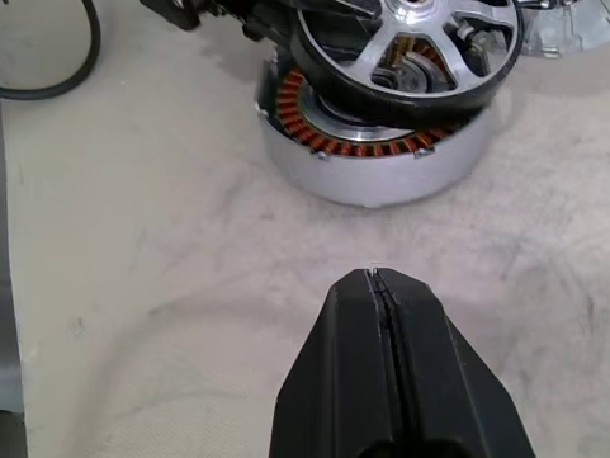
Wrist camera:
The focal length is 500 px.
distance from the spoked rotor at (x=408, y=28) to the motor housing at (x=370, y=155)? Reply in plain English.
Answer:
Going straight from the spoked rotor at (x=408, y=28) to the motor housing at (x=370, y=155) covers 4.4 centimeters.
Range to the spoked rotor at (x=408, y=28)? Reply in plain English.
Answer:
Relative to the camera, the spoked rotor at (x=408, y=28) sits at a depth of 16.9 centimeters.
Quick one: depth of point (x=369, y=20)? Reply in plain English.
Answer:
The distance between the lens and point (x=369, y=20) is 16.8 centimeters.
